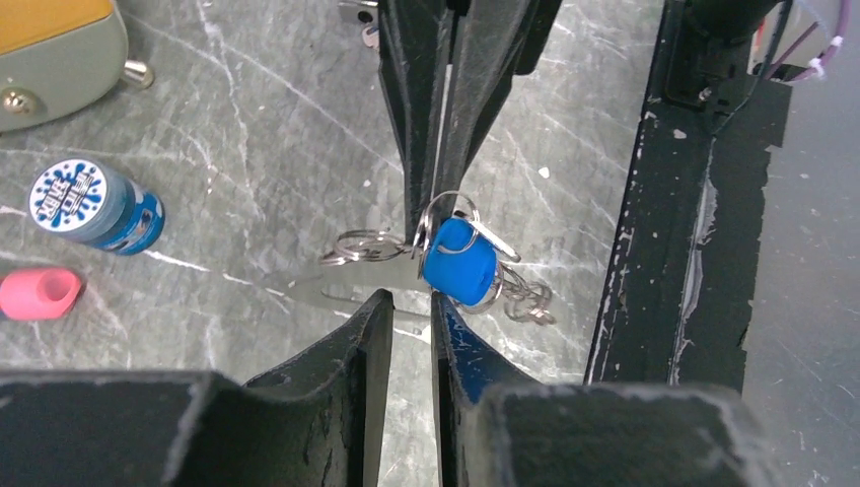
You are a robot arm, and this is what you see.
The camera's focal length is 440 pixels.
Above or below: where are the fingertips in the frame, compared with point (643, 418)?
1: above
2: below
1: above
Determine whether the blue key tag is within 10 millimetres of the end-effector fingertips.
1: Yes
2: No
2: No
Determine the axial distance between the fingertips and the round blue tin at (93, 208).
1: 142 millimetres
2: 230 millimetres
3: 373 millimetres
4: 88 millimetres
1: 142 millimetres
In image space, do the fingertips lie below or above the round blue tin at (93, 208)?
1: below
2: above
1: below
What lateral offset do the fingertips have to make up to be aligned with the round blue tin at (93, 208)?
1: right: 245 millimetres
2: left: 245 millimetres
2: left: 245 millimetres
